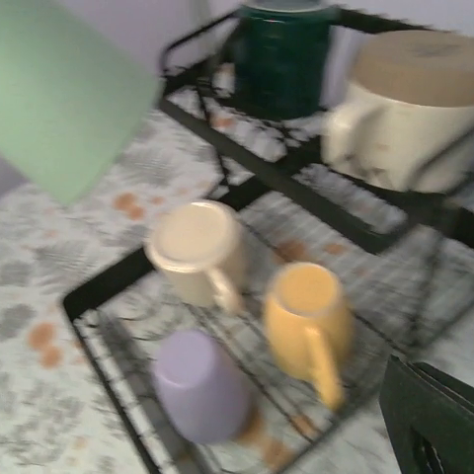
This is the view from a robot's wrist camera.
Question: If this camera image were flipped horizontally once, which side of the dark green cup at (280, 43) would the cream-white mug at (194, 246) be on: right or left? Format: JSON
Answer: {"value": "right"}

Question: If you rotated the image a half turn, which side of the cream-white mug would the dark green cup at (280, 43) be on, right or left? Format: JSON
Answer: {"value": "left"}

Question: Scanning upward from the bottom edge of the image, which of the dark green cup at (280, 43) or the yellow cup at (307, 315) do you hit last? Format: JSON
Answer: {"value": "the dark green cup"}

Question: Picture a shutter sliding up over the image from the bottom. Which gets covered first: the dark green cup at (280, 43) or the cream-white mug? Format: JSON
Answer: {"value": "the cream-white mug"}

